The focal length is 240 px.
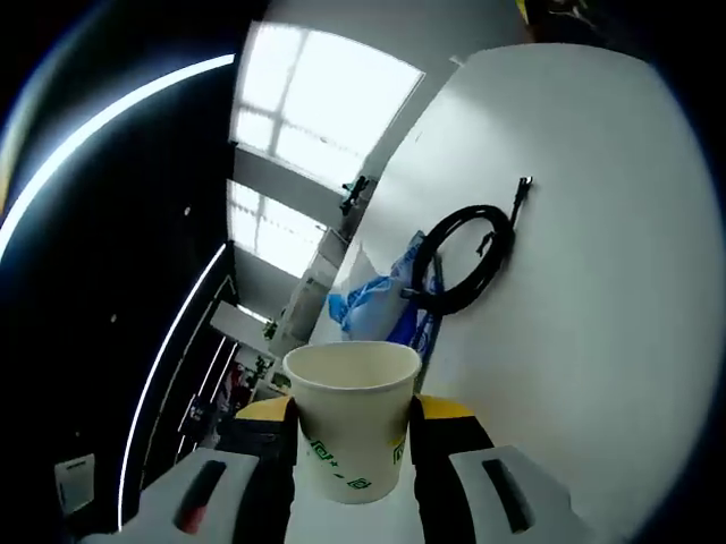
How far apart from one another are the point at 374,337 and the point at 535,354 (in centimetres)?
18.5

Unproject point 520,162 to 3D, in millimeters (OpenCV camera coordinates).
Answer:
(173, -135, 192)

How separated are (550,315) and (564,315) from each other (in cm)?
1.0

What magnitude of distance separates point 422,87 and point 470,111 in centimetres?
178.3

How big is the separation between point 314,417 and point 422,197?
0.475 m

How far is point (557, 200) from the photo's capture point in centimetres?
13.1

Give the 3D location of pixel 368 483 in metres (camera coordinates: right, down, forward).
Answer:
(0.004, 0.100, 0.091)

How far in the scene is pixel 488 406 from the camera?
0.400 ft

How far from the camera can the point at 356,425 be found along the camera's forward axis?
84mm

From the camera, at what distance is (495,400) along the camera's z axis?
12.0 centimetres

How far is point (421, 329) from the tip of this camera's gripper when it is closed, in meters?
0.115

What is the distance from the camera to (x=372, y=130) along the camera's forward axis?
6.935 ft

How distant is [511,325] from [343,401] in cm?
12.3

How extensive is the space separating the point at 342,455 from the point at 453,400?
100mm

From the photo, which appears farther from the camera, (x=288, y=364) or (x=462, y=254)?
(x=462, y=254)

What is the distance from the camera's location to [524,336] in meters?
0.123

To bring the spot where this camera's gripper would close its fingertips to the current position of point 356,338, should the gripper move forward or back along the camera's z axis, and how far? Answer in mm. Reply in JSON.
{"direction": "forward", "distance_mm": 146}

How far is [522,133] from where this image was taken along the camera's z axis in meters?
0.199

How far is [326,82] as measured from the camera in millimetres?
1747

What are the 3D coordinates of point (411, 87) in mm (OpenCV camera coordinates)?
(462, -1832, 1604)

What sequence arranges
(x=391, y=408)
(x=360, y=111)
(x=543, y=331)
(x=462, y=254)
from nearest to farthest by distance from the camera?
(x=391, y=408) < (x=543, y=331) < (x=462, y=254) < (x=360, y=111)

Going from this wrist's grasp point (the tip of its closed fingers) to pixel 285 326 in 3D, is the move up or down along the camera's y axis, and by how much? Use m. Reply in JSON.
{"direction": "down", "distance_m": 0.150}

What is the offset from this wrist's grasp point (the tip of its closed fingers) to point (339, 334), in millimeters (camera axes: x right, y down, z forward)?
(-47, 60, 417)

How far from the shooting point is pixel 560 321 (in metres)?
0.101

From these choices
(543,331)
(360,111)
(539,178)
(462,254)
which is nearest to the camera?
(543,331)

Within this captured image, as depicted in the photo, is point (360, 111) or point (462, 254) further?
point (360, 111)

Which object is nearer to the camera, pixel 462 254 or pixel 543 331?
pixel 543 331
